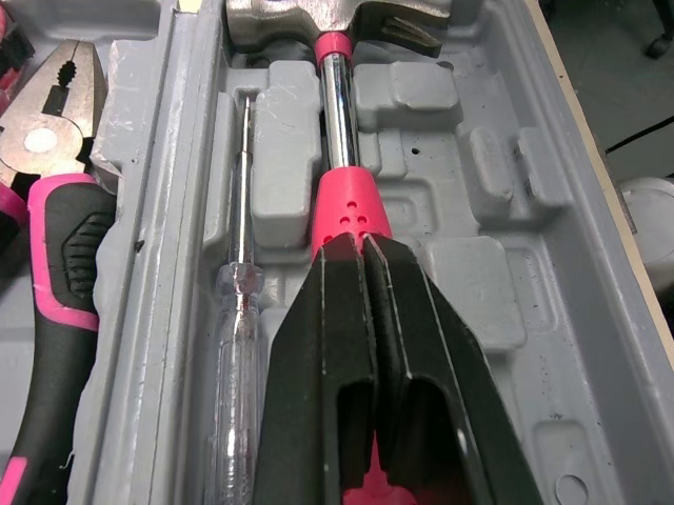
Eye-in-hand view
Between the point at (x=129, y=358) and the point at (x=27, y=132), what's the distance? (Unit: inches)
3.0 inches
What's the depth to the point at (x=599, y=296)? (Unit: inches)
4.3 inches
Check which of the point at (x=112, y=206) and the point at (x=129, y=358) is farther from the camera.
the point at (x=112, y=206)
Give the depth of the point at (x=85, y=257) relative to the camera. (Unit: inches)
4.1 inches
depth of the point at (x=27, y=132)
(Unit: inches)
4.6 inches
